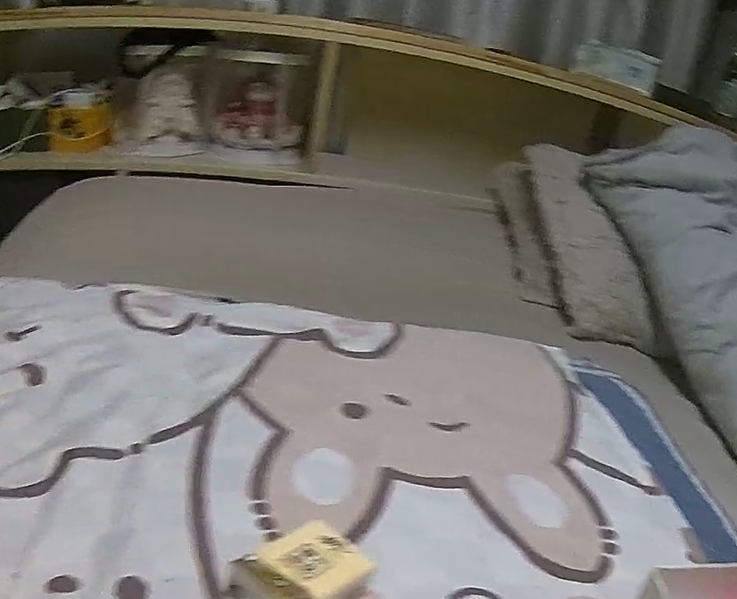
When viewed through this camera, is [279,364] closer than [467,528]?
No

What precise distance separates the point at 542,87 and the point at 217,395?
116.1 cm

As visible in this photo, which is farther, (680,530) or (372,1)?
(372,1)

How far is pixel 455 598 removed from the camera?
15.38 inches

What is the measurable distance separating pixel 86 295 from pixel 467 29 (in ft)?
3.537

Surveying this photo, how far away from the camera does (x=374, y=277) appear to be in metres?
0.888

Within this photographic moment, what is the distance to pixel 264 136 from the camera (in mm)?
1221

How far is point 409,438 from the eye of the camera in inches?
21.53

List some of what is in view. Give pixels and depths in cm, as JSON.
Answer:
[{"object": "small yellow cardboard box", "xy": [304, 580], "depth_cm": 34.9}, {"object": "cartoon-rabbit blanket", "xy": [4, 413], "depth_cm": 45.9}]

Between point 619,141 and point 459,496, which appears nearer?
point 459,496

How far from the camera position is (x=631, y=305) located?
0.890 metres

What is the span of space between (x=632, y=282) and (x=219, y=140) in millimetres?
780

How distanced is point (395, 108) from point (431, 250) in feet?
1.684

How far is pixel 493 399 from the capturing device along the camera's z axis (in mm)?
625

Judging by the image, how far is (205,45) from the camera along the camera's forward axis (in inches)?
45.52

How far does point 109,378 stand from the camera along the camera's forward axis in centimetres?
53.7

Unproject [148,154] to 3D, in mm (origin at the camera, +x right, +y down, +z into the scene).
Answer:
(-399, -283, 1179)

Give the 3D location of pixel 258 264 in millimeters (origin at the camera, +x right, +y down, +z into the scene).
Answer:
(-139, -46, 845)
